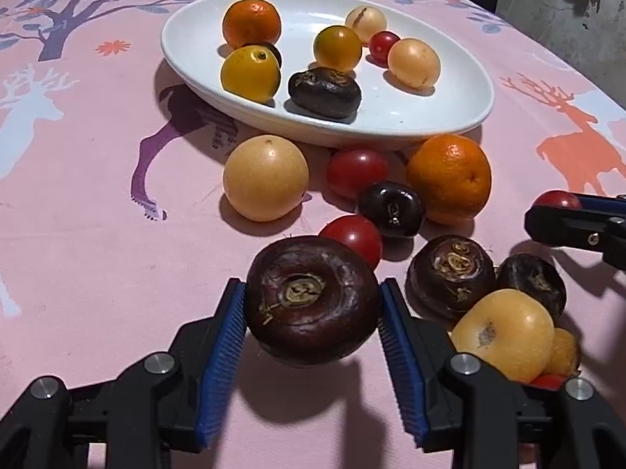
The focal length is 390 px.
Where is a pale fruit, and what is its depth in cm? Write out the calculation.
Pixel: (265, 171)
Opposite edges: (227, 198), (304, 156)
Span in pixels = sqrt((304 - 227)**2 + (198 - 156)**2) = 88 px
Actual span ~ 4.0 cm
Depth = focal length * actual span / span in pixels = 390 * 4.0 / 88 = 17.7 cm
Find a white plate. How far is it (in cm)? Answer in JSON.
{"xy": [392, 117], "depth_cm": 26.3}
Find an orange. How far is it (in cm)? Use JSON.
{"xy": [449, 171], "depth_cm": 18.1}
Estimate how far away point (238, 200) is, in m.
0.176
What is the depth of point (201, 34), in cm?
29.8
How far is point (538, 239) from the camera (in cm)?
16.6
